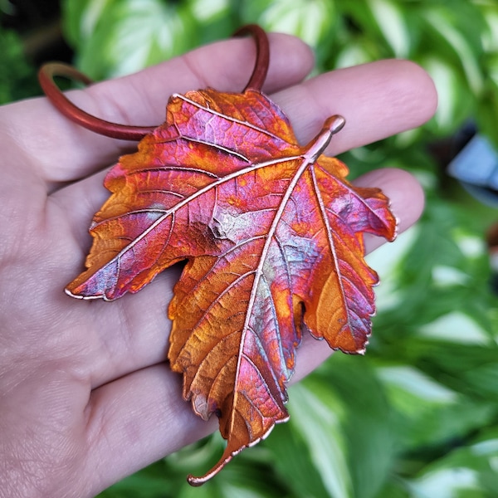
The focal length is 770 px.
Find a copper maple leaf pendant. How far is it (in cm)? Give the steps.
Position in the image: (236, 245)
Edges: (180, 95), (286, 417)
Apparent size = √((286 - 180)² + (417 - 95)²) = 339 px
Actual size ≈ 7.0 cm
Depth = focal length · actual size / apparent size = 770 · 7.0 / 339 = 15.9 cm
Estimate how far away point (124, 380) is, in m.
0.17
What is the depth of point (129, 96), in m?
0.18
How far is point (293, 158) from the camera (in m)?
0.16
